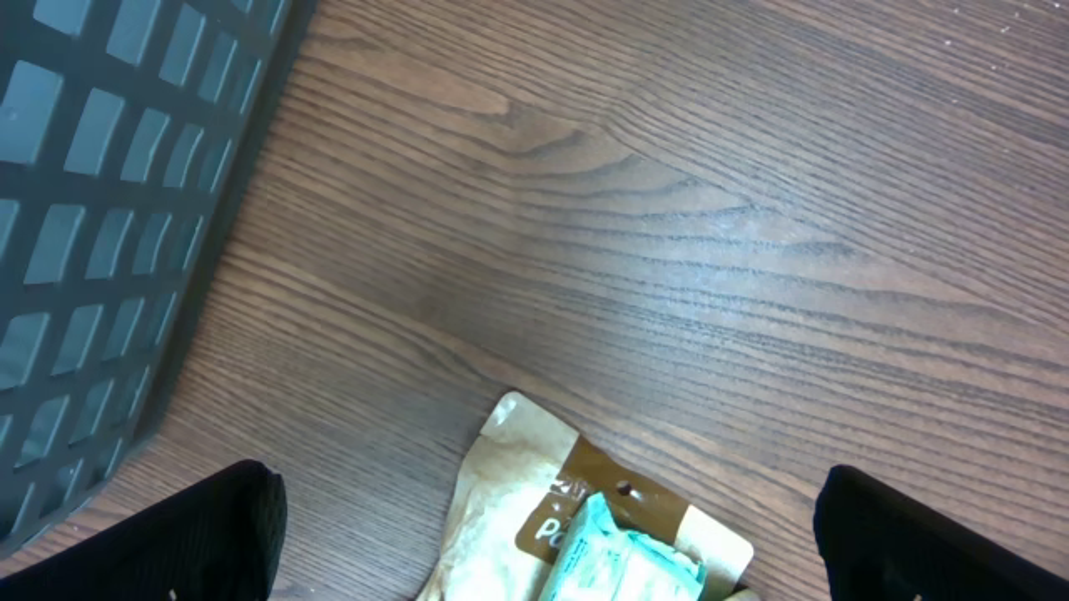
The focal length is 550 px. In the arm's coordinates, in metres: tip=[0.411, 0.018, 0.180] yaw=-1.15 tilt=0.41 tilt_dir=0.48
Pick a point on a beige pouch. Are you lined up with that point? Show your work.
Beige pouch: pixel (537, 468)
Where the gripper would land: (544, 351)
Gap right in the picture ≈ -0.003 m
Gap up in the picture ≈ -0.057 m
Picture right, in the arm's axes = (cos(yaw), sin(yaw)) = (cos(-1.15), sin(-1.15)) = (0.408, -0.913)
Picture up, in the arm's axes = (-sin(yaw), cos(yaw)) = (0.913, 0.408)
Move = gap right × picture right + gap up × picture up = -0.003 × (0.408, -0.913) + (-0.057) × (0.913, 0.408) = (-0.053, -0.021) m
Goal = tip + move = (0.411, 0.018) + (-0.053, -0.021) = (0.358, -0.003) m
Distance to move = √((-0.053)² + (-0.021)²) = 0.057 m
Lined up (within 0.02 m)? 0.057 ≥ 0.02, so no
